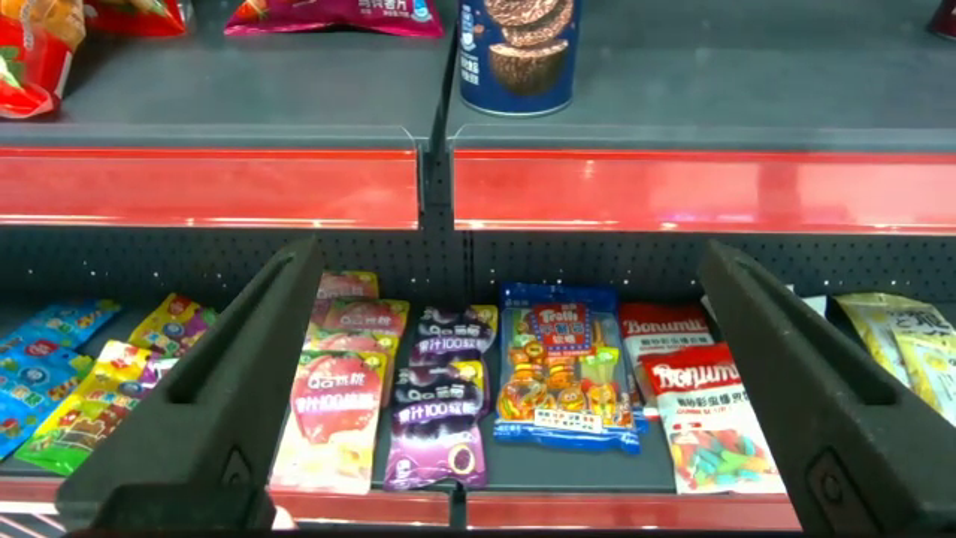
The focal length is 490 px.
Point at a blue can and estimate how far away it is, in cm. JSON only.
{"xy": [519, 32], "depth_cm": 23.6}
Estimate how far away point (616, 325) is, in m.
0.650
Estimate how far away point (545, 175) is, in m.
0.239
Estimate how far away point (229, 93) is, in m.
0.295
